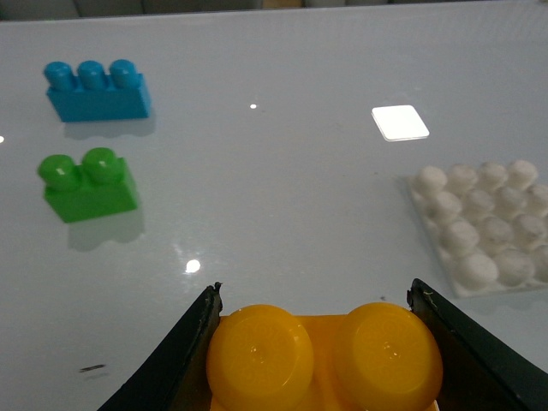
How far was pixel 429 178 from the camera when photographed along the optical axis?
1.078ft

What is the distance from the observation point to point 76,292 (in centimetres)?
26.8

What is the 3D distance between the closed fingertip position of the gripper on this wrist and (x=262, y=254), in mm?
197

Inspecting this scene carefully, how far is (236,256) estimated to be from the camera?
294 mm

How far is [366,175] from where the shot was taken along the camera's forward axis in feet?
1.181

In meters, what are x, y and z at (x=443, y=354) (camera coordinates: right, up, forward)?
(0.039, -0.033, 0.078)

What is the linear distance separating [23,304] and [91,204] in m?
0.091

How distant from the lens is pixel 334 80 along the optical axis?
0.471m

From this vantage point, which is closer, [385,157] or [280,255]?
[280,255]

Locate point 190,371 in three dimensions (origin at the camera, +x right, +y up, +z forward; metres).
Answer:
(-0.017, -0.033, 0.069)

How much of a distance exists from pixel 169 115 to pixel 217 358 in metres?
0.376

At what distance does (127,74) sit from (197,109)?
0.291ft

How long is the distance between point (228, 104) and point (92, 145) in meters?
0.162

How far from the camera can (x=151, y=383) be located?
65 mm

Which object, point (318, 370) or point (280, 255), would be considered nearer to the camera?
point (318, 370)

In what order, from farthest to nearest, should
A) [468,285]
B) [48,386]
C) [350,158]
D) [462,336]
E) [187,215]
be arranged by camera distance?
[350,158]
[187,215]
[468,285]
[48,386]
[462,336]

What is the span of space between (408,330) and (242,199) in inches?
10.36

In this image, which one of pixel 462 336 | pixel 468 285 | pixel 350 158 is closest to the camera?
pixel 462 336

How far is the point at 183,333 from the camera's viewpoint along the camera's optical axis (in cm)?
7.9

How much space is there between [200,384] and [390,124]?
401 mm

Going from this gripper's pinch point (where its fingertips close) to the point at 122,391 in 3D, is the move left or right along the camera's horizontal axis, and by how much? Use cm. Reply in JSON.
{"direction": "left", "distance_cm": 3.8}

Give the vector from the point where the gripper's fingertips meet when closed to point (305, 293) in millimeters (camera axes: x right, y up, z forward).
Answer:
(16, -45, 175)

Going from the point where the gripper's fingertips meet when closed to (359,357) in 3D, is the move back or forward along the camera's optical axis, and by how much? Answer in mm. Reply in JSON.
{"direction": "back", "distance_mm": 26}

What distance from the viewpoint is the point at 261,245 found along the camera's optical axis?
302 mm

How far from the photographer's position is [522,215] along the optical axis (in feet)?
0.992

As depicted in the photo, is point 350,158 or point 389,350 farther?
point 350,158

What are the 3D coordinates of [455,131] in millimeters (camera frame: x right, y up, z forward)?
(219, 96, 412)
